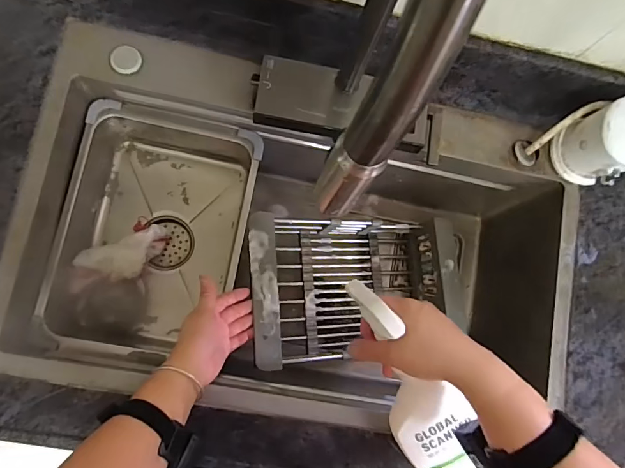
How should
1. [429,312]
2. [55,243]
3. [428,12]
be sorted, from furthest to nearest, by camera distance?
[55,243], [429,312], [428,12]

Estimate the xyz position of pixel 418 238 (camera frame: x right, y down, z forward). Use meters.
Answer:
(0.199, 0.010, 0.764)

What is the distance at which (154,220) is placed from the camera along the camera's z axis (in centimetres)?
64.9

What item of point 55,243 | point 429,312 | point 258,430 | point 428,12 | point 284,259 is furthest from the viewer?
point 284,259

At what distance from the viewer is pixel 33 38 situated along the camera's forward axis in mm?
528

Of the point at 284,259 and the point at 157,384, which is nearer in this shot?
the point at 157,384

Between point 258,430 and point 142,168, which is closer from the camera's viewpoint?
point 258,430

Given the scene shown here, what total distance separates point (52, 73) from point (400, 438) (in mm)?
625

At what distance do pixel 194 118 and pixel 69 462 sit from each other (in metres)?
0.45

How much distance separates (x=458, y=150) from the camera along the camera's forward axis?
582 millimetres

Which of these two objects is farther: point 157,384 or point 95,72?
point 95,72

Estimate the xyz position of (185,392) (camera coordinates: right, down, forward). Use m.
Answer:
(-0.138, 0.172, 0.426)

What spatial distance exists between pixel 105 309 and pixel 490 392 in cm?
52.6

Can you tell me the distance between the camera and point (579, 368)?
21.76 inches

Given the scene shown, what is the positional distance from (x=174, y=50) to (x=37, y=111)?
19.4 centimetres

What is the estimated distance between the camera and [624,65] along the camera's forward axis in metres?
0.56

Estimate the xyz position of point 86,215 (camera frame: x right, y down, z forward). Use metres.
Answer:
(-0.340, -0.026, 0.602)

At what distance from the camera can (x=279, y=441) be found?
482mm

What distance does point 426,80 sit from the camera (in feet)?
0.57

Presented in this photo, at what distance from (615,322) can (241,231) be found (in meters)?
0.55

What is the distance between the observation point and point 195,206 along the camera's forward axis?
0.66 metres

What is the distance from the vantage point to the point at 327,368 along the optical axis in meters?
0.69

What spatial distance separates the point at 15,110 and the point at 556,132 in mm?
720
